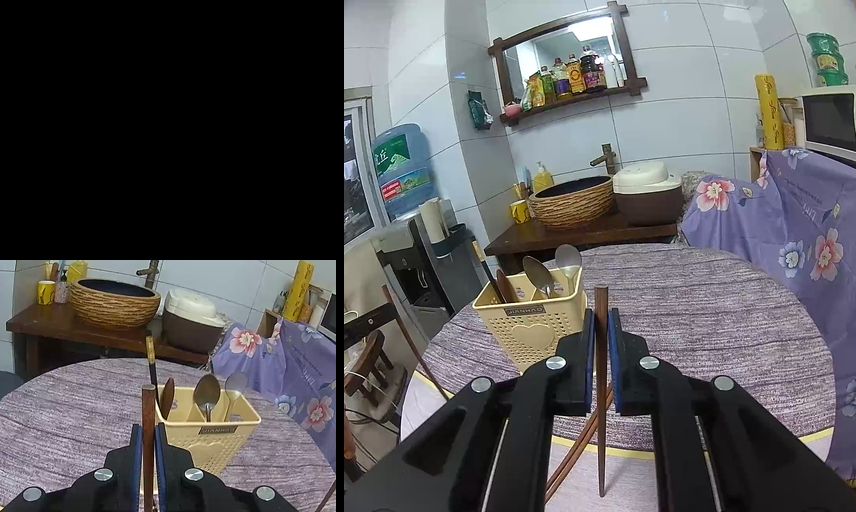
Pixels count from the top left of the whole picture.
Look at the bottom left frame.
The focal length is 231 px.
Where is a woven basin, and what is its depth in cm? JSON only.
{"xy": [116, 305], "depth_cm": 78.0}
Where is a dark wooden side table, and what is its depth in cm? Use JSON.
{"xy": [58, 330], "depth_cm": 77.2}
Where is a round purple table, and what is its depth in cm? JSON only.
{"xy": [58, 427], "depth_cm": 38.0}
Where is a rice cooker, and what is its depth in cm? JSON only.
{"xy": [191, 319], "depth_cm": 76.4}
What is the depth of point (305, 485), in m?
0.354
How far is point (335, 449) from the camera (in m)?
0.592
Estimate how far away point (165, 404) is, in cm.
28.7
